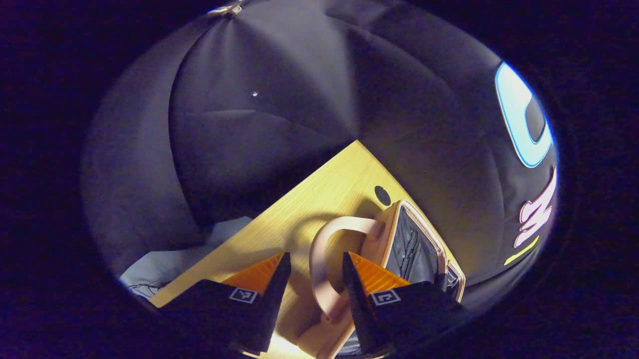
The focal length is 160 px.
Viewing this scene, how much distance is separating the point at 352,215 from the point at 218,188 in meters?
0.35

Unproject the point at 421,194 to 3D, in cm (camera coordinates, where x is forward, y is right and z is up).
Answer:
(43.2, 30.5, -4.2)

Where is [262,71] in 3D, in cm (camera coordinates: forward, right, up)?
(23.7, -12.3, 25.9)

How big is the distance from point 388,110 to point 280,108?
0.837ft

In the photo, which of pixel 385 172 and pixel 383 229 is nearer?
pixel 383 229

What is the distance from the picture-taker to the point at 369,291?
0.07 m

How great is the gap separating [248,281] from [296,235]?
0.337ft

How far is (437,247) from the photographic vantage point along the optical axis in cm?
25.8

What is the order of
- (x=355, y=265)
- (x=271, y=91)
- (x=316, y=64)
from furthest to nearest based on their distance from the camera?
1. (x=271, y=91)
2. (x=316, y=64)
3. (x=355, y=265)

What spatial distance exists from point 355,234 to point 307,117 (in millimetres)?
328

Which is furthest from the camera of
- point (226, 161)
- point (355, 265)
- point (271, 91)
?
point (226, 161)

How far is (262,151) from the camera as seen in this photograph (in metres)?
0.40

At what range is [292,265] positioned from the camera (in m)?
0.15

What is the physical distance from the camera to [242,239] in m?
0.14

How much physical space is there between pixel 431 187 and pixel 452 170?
98 millimetres

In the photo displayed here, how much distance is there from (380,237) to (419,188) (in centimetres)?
32.6

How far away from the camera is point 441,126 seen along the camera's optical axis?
252 millimetres

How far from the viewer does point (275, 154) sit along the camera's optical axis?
425mm

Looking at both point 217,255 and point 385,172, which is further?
point 385,172

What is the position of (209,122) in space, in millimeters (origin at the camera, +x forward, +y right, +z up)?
(264, -247, 150)

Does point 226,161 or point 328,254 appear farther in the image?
point 226,161

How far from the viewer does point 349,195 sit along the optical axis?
28.4 centimetres

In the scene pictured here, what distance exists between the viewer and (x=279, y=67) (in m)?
0.24
